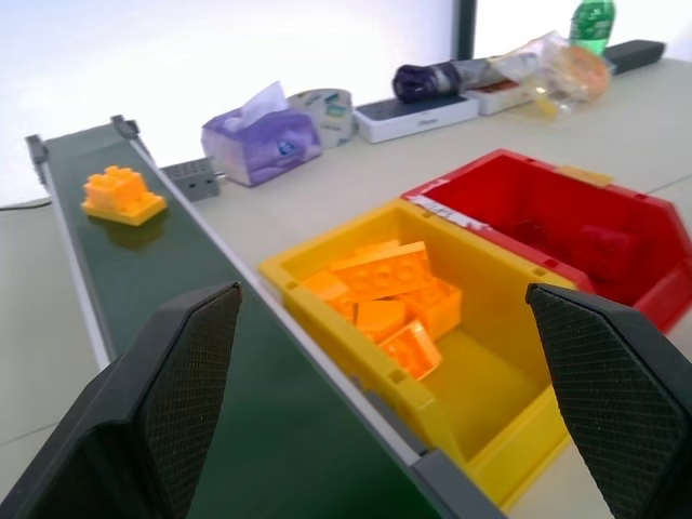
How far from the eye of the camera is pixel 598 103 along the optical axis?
64.7 centimetres

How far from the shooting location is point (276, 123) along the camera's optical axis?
542 mm

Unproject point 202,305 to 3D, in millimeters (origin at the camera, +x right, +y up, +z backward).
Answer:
(-28, -9, -83)

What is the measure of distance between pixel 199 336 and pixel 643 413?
0.074 m

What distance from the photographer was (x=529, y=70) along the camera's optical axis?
2.127 feet

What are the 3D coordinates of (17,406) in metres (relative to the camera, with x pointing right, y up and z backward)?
(-0.226, -0.100, -0.291)

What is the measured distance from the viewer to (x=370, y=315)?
0.277 meters

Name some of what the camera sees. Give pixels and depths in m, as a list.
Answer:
- block [121, 195]: 0.322 m

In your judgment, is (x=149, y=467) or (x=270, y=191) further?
(x=270, y=191)

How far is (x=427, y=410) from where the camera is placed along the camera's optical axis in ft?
0.546

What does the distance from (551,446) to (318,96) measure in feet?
1.805

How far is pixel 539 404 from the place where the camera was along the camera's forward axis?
204 mm

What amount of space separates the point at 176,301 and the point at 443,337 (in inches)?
9.35

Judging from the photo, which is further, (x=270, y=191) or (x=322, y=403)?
(x=270, y=191)

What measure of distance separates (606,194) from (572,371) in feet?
0.873

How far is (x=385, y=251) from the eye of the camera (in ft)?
0.930

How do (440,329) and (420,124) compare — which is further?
(420,124)

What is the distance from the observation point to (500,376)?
267 mm
